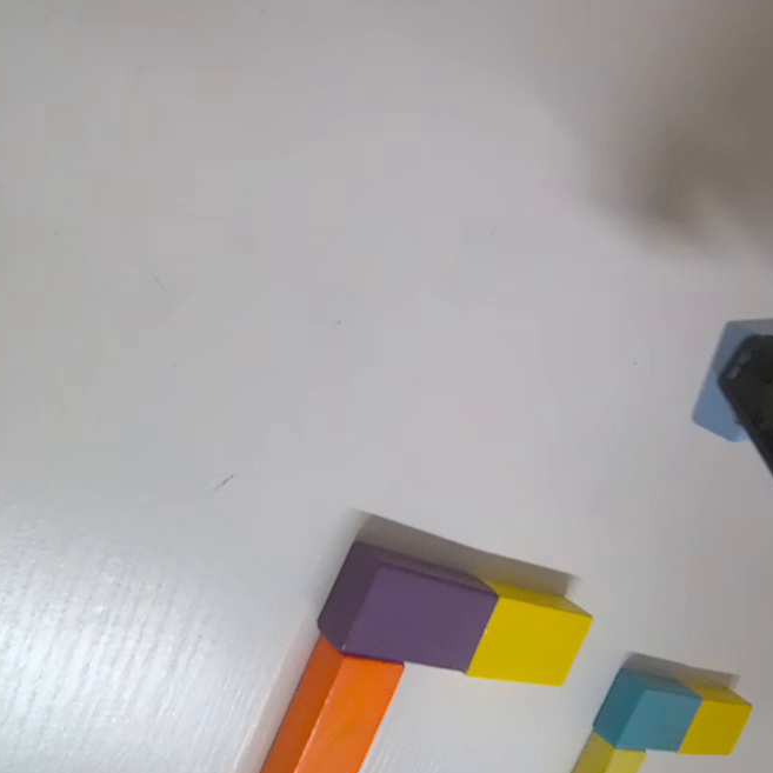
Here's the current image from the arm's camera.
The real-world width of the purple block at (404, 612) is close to 32mm.
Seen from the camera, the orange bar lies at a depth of 248mm.
